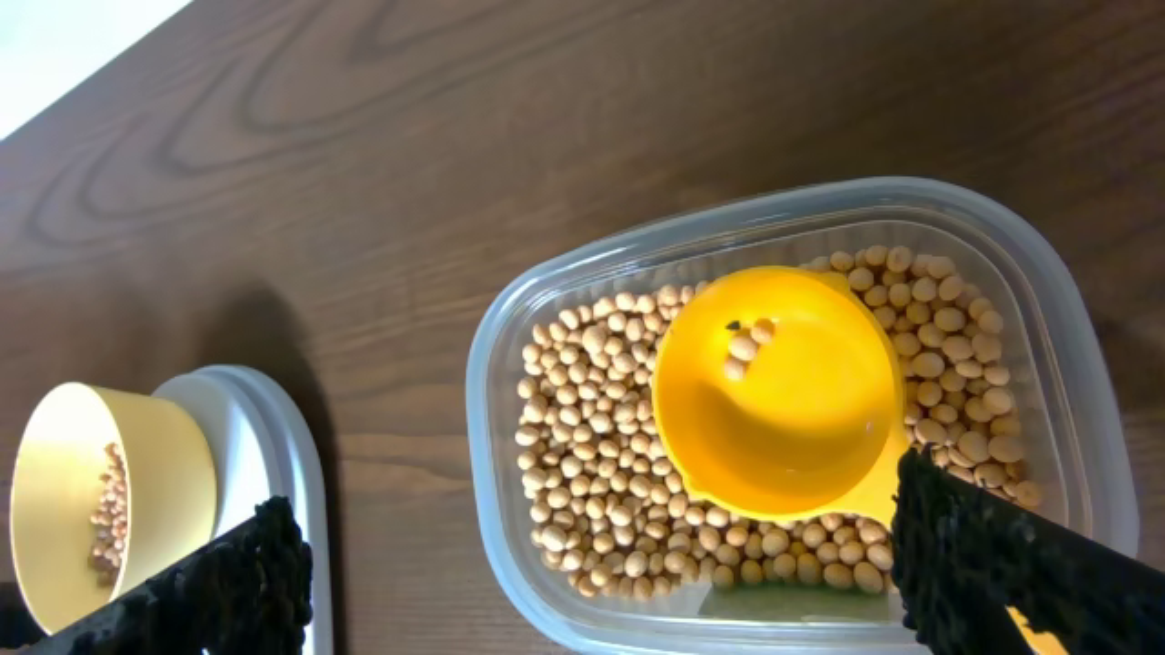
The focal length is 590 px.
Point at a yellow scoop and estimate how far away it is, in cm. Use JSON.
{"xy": [774, 393], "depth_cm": 17.6}
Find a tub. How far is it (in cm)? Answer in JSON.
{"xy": [501, 346], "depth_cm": 19.1}
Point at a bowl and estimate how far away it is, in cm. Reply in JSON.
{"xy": [75, 510], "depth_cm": 31.7}
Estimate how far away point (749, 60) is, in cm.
23.1
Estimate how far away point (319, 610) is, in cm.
29.4
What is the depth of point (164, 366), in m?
0.40
